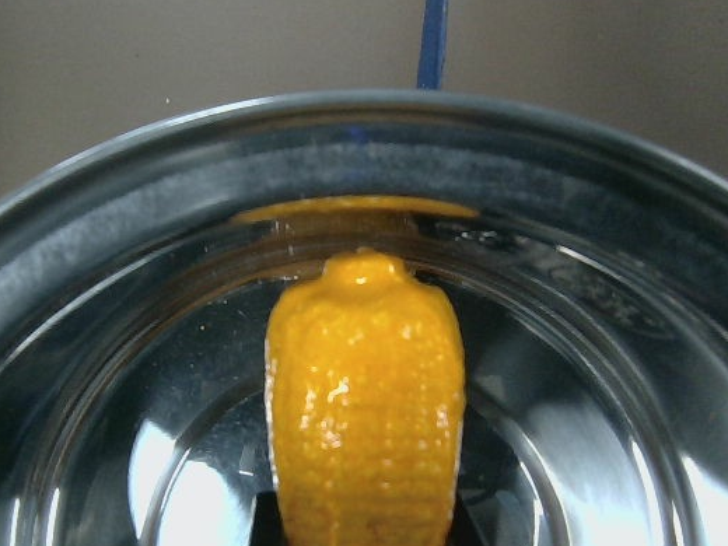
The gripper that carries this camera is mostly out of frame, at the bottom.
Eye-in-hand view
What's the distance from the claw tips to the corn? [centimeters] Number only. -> 4.1
